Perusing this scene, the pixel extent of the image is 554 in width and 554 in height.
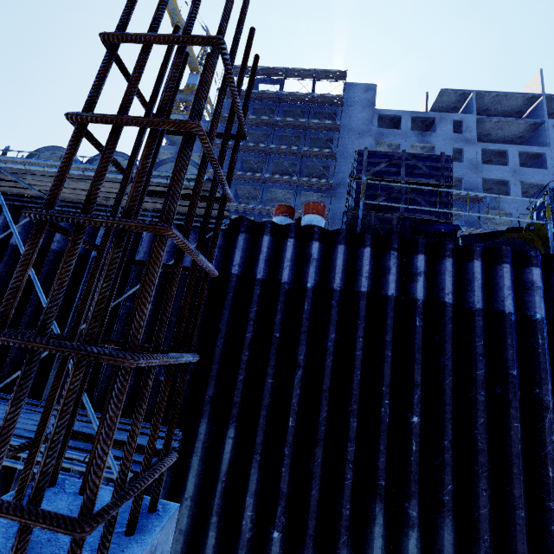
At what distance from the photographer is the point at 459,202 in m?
30.6

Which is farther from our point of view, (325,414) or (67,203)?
(67,203)

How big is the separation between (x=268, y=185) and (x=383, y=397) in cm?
3149

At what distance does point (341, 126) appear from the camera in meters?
34.7

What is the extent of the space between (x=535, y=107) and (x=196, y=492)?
5161cm

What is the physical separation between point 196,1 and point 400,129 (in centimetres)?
4383

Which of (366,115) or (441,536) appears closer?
(441,536)

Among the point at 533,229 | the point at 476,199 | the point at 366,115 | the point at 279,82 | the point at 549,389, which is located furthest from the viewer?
the point at 279,82

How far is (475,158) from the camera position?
105 feet

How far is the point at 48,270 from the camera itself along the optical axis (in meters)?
5.80

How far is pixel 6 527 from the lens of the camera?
2.90 feet

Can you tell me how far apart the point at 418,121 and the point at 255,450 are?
42618 millimetres

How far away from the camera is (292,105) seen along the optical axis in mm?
36125

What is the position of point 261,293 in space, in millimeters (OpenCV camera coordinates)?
(-292, 326, 5348)

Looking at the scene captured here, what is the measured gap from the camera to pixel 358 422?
183 inches

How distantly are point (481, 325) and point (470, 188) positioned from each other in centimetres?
3380

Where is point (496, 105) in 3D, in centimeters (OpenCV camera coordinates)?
(2847, -2229, 3594)

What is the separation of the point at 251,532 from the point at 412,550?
2.42 meters

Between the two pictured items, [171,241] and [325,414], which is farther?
[171,241]

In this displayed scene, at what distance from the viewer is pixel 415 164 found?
267 inches

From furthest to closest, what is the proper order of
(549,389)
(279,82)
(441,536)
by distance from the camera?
(279,82), (549,389), (441,536)

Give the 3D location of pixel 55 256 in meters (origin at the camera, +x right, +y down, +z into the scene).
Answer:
(-4.71, -0.43, 5.90)

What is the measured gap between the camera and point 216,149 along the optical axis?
115ft
